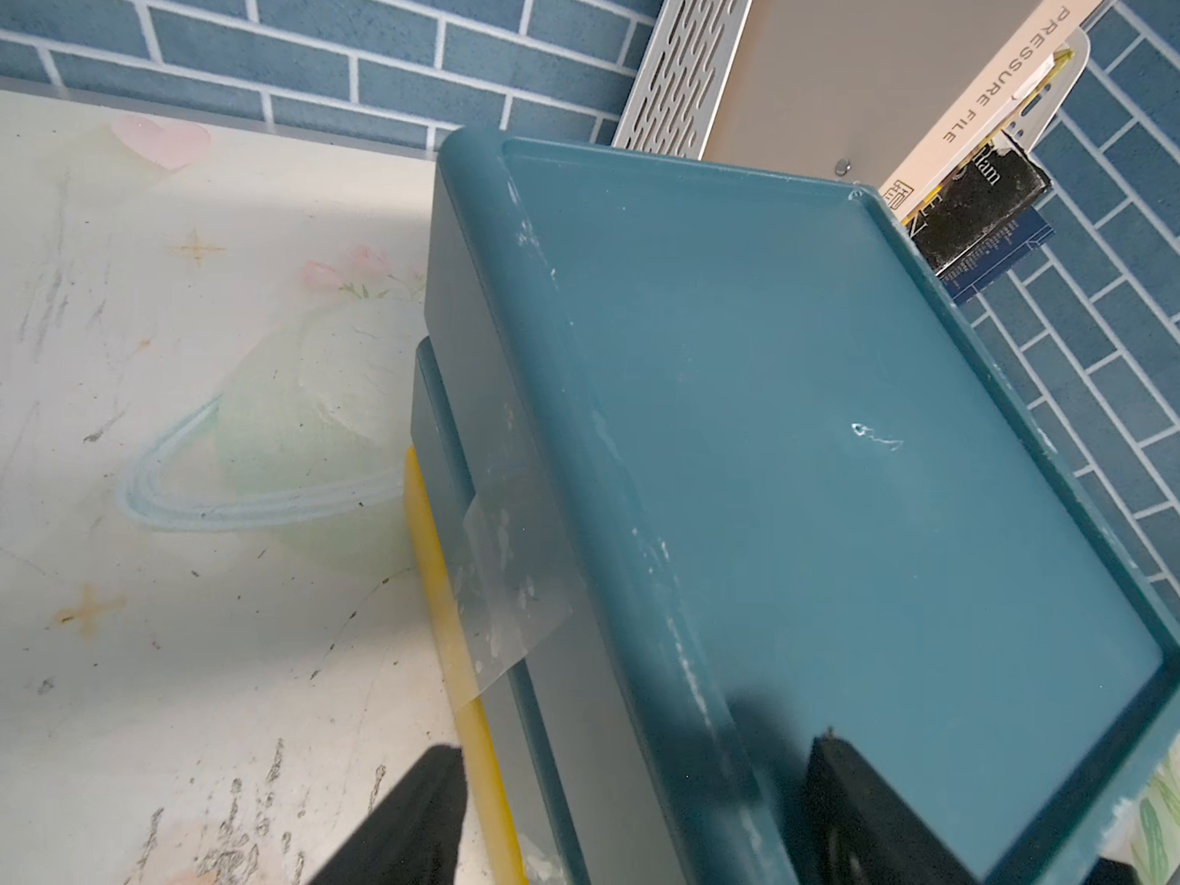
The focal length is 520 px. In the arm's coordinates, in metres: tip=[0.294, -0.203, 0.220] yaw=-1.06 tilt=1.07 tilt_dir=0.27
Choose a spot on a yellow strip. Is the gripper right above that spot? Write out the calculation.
Yellow strip: pixel (484, 778)
Spot straight below the gripper: (635, 747)
Gap right in the image ≈ 0.005 m (measured parallel to the ground, though from here the point appears left of the landing spot)
Gap up in the image ≈ -0.001 m
Image right, in the arm's axes = (cos(yaw), sin(yaw)) = (cos(-1.06), sin(-1.06)) = (0.489, -0.872)
Image up, in the arm's axes = (-sin(yaw), cos(yaw)) = (0.872, 0.489)
Move = gap right × image right + gap up × image up = 0.005 × (0.489, -0.872) + (-0.001) × (0.872, 0.489) = (0.002, -0.005) m
Target = tip + move = (0.294, -0.203) + (0.002, -0.005) = (0.296, -0.208) m
Distance to move = √(0.002² + (-0.005)²) = 0.005 m
Lined up (within 0.02 m)? 0.005 < 0.02, so yes
